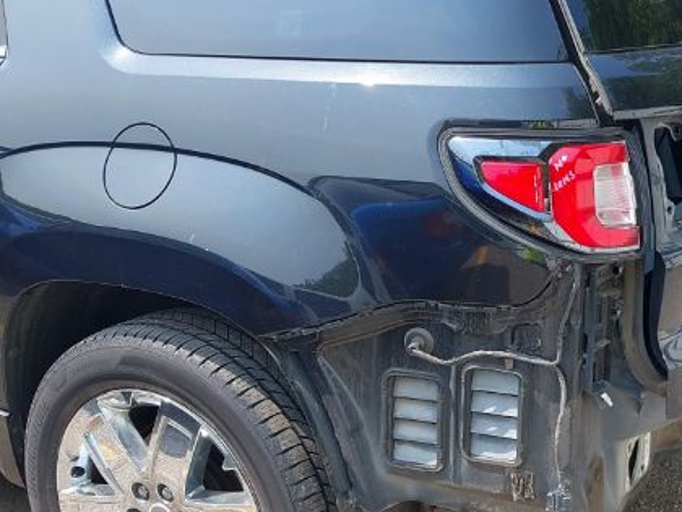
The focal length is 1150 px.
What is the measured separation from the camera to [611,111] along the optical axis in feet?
7.07

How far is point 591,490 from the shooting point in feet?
7.39

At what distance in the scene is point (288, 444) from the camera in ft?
7.98

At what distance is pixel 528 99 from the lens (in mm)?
2145

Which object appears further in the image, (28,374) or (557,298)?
(28,374)

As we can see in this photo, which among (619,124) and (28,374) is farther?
(28,374)

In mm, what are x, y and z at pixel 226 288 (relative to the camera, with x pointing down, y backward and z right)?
(68, -2410, -235)

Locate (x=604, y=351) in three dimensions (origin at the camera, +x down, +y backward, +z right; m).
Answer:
(0.19, -2.19, 0.51)

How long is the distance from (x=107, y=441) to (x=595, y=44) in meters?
1.43

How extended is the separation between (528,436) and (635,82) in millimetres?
726

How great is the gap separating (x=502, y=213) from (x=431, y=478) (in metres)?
0.57

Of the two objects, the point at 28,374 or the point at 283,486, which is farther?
the point at 28,374

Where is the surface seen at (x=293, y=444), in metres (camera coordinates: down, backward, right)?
(0.40, -2.44, -0.10)

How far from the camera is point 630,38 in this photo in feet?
7.57

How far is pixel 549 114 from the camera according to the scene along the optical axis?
2.14 meters

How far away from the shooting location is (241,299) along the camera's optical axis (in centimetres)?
240

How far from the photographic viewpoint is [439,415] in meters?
2.28

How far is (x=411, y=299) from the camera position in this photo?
2236 mm

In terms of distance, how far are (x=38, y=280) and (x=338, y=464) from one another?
2.77 feet

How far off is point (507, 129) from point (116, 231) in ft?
2.99

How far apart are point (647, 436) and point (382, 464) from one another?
1.84 feet
